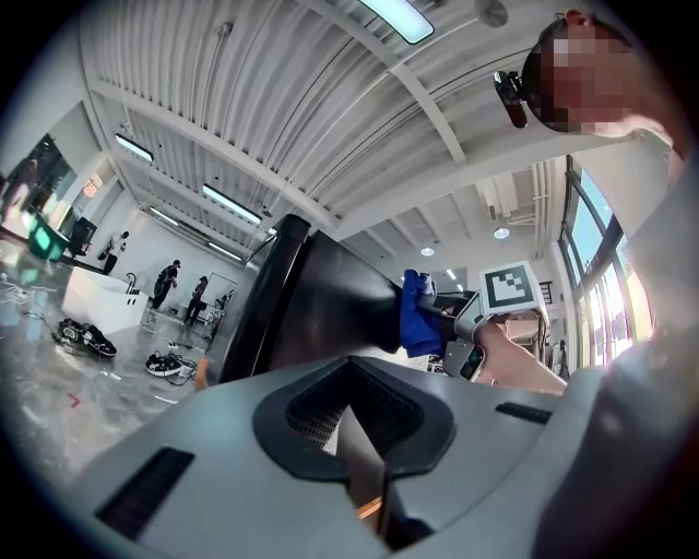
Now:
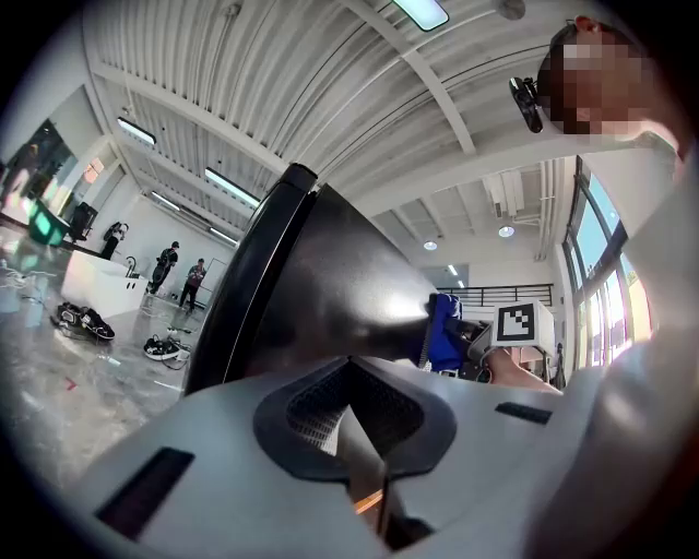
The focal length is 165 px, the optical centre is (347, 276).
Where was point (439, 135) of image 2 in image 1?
[430, 145]
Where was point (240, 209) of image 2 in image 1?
[238, 223]
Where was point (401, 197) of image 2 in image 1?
[397, 206]
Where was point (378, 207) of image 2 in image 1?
[375, 218]
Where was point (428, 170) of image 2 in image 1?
[421, 180]
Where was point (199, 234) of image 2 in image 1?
[197, 248]
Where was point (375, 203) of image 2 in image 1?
[371, 214]
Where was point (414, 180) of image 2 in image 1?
[408, 191]
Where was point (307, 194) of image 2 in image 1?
[304, 244]
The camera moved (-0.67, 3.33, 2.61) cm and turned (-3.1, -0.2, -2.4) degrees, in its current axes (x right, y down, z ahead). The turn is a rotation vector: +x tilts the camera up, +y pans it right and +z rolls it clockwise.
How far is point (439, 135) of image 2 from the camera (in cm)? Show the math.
Same point in image 1: (430, 145)
Lens distortion: too large to triangulate
Depth ≈ 117.8 cm
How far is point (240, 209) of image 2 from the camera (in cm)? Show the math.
Same point in image 1: (238, 223)
Lens distortion: too large to triangulate
Depth ≈ 324.5 cm
